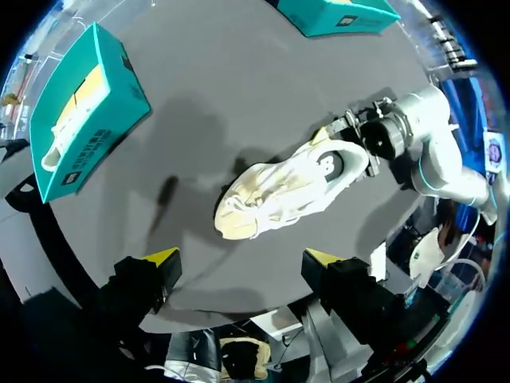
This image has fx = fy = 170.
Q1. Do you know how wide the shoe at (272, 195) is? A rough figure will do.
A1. 9 cm or so.

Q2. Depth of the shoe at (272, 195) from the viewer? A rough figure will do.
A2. It's roughly 25 cm from the lens.

